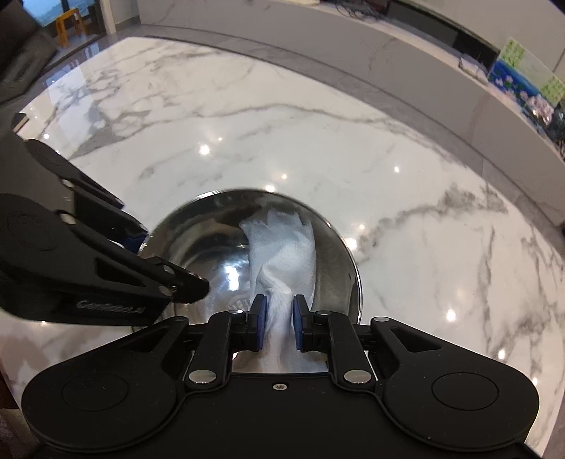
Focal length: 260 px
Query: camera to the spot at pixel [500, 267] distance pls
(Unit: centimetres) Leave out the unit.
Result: 23
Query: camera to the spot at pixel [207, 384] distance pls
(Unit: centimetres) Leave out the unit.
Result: 5
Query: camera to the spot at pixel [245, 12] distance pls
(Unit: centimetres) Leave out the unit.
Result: 115
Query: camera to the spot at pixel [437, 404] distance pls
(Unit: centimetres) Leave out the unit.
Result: 4
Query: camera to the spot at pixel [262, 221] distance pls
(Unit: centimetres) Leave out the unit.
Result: 16
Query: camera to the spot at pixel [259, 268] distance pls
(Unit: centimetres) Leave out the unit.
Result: 15
